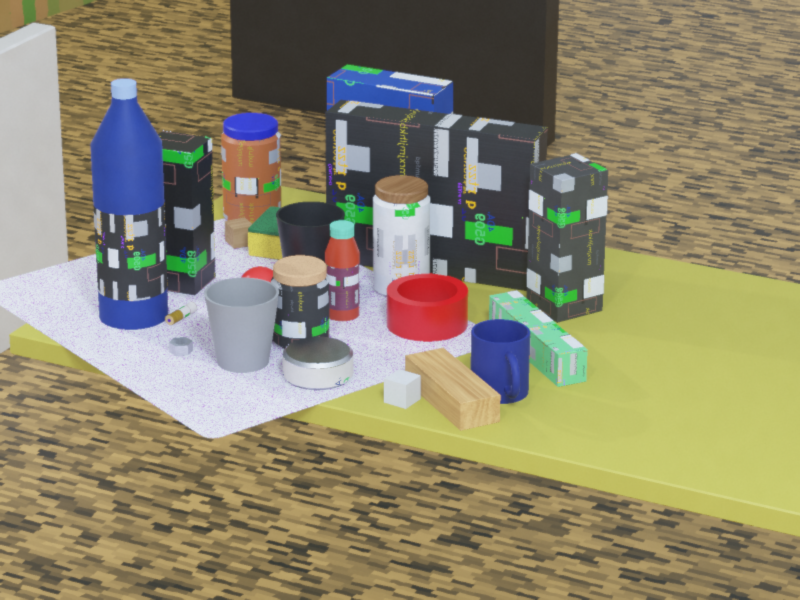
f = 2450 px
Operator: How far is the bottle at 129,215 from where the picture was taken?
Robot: 3.01 m.
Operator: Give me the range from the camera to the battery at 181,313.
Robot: 3.09 m.
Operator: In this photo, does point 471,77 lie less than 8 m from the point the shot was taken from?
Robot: Yes.
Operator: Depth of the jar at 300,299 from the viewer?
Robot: 2.98 m.
